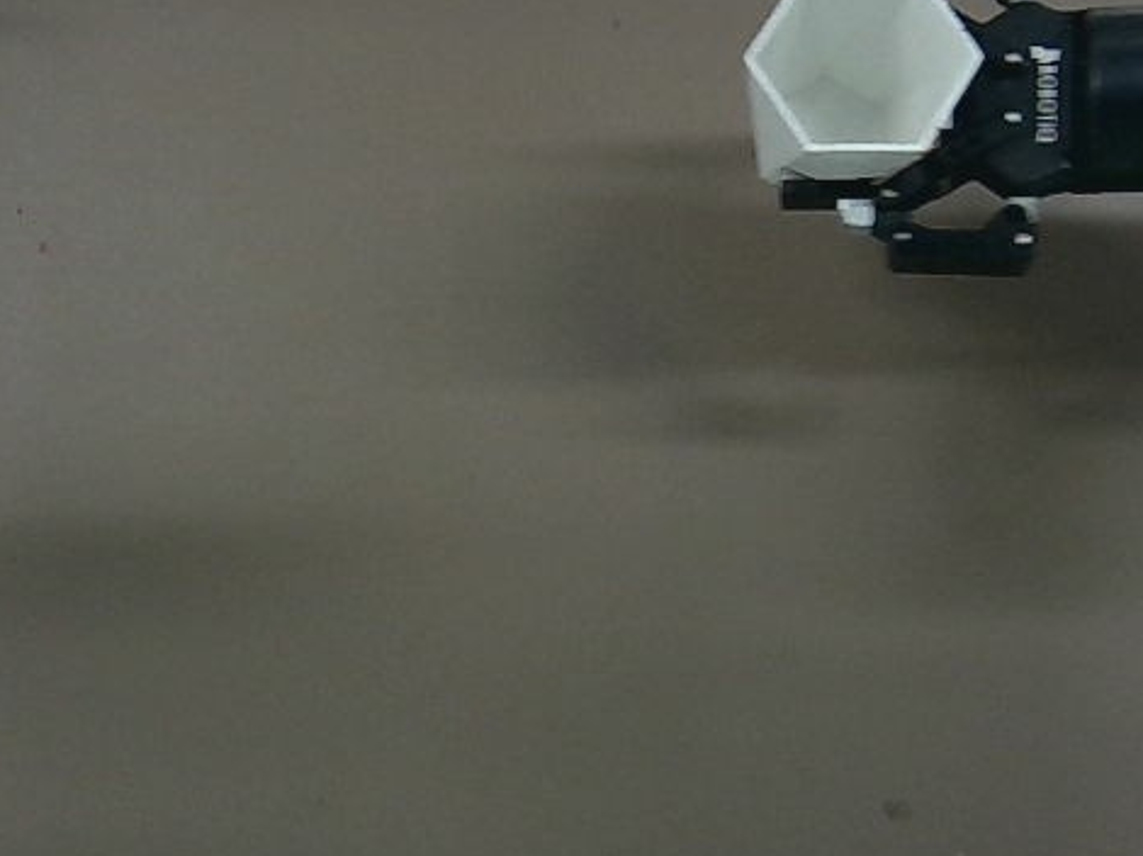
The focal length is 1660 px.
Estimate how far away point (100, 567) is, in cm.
84.7
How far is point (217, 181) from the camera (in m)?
0.868
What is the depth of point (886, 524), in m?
0.849
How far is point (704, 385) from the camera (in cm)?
85.4
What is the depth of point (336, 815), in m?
0.837
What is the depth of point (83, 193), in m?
0.865
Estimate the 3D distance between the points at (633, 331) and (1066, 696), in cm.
28.9
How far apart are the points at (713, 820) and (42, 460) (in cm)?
38.9
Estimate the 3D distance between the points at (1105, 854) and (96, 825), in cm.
51.2
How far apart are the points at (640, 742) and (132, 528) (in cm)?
28.2
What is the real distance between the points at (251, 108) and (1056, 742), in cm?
53.0
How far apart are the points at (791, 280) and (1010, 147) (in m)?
0.194
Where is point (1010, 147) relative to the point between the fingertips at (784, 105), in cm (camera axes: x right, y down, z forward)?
9.0, 2.3, -2.9
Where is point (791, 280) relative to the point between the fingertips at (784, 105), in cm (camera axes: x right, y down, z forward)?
2.0, 6.1, 14.7
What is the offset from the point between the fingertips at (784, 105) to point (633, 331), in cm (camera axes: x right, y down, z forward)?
-6.2, 8.7, 14.5
